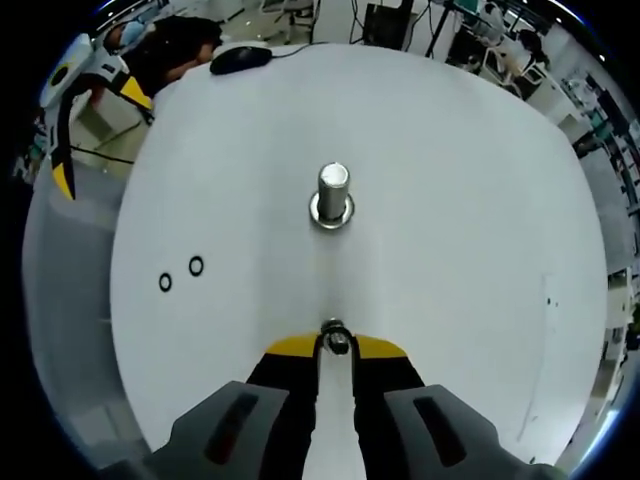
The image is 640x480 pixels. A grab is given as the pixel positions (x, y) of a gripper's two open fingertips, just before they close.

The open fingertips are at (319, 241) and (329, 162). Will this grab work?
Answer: Yes

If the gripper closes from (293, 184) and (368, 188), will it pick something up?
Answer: Yes

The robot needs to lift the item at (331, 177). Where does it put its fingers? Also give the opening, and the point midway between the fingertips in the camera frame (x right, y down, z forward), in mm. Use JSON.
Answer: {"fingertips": [[303, 194], [359, 200]], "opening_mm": 39, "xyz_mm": [2, -33, 143]}

